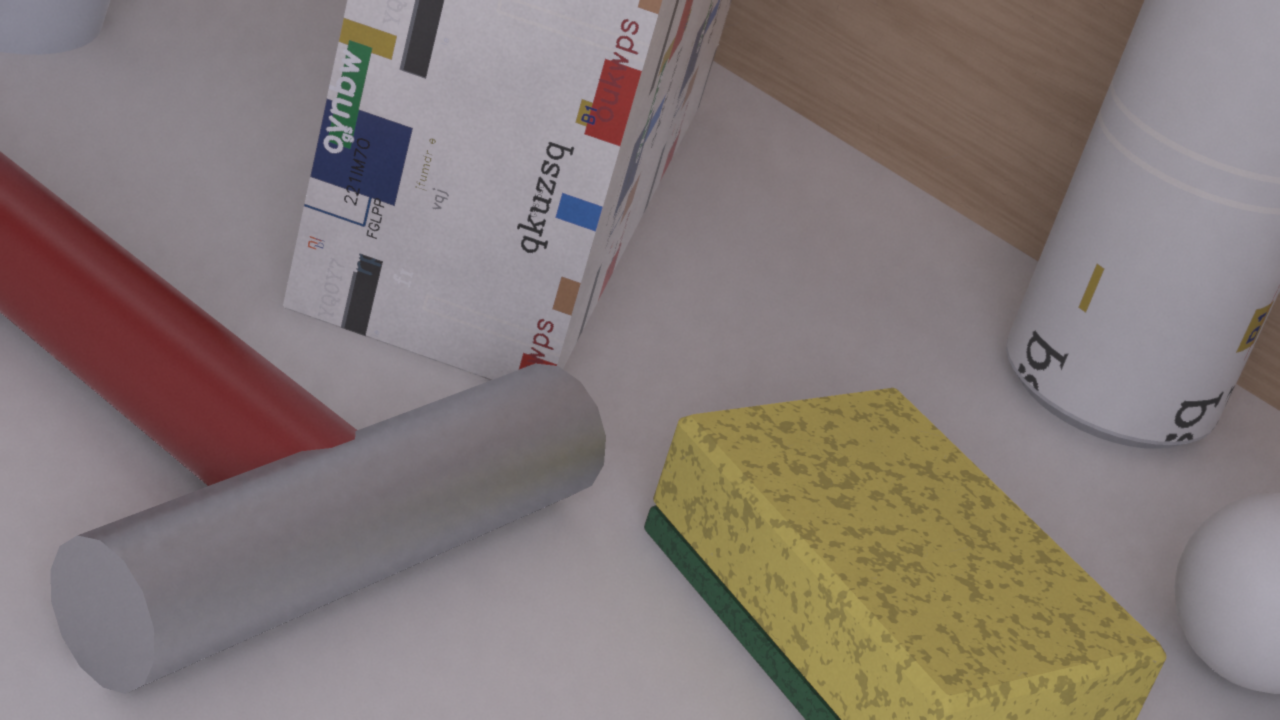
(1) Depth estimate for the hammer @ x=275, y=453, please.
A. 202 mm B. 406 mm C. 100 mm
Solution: B
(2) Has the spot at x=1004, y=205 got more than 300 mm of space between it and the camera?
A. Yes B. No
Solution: A
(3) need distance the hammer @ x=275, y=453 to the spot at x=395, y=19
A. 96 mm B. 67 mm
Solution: A
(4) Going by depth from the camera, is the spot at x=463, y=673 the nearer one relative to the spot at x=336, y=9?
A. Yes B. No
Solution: A
